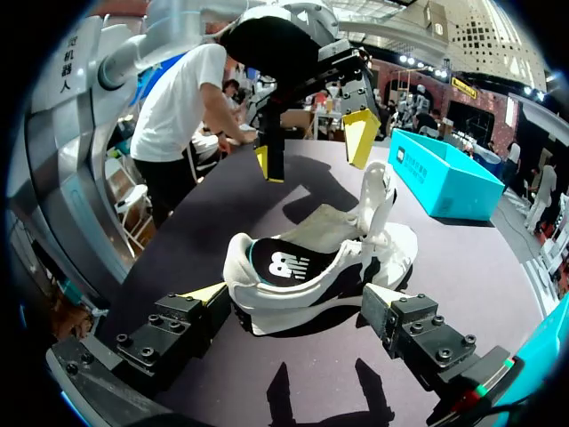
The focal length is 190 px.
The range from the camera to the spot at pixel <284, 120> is two hundred forty-three centimetres.
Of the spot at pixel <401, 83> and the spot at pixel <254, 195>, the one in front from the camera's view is the spot at pixel <254, 195>.
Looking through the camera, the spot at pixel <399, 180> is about fifty-five centimetres away.
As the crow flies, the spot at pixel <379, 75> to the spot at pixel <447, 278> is six hundred ninety-six centimetres.
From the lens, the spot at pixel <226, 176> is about fifty-four centimetres away.
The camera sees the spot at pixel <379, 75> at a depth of four hundred forty-seven centimetres.
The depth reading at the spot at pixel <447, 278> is twenty-five centimetres.
